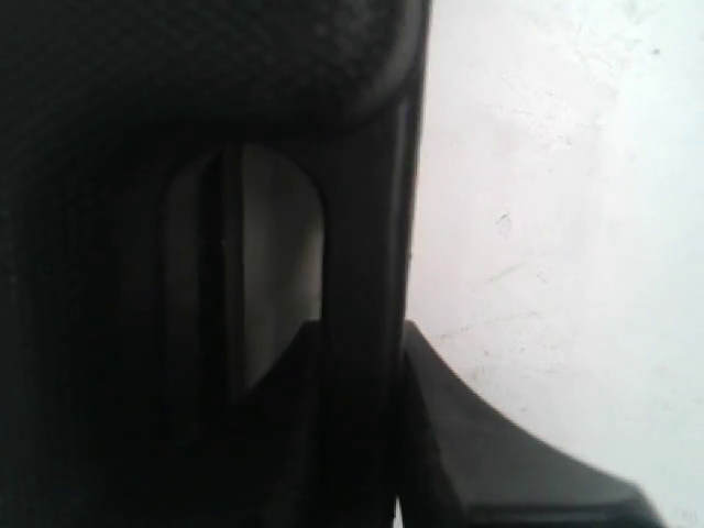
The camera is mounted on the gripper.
Query: The point at x=197, y=482 or the point at x=286, y=185: which one is nearer the camera?
Result: the point at x=197, y=482
Query: Which is the far one, the point at x=430, y=41 or the point at x=367, y=347?
Result: the point at x=430, y=41
Query: What's the range from the camera to the point at x=578, y=305? Report lengths in mm.
Result: 150 millimetres
Query: How much distance separates the camera from the point at x=521, y=109? Report lengths in mm.
Result: 139 millimetres
